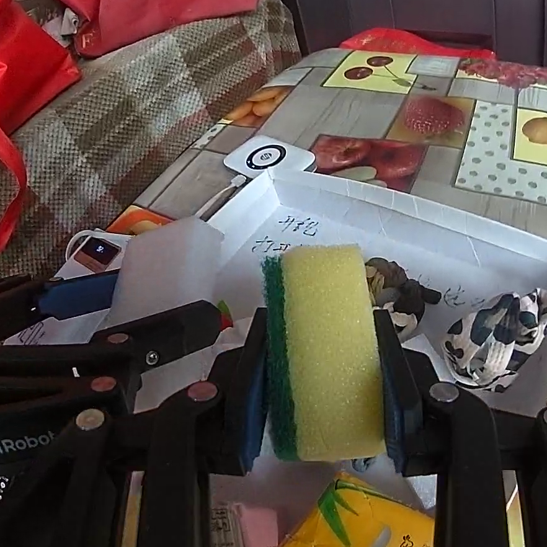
the yellow-green sponge at (x=323, y=359)_width: 2.5 centimeters.
the yellow-green sponge at (x=323, y=359) camera depth: 8.2 centimeters.
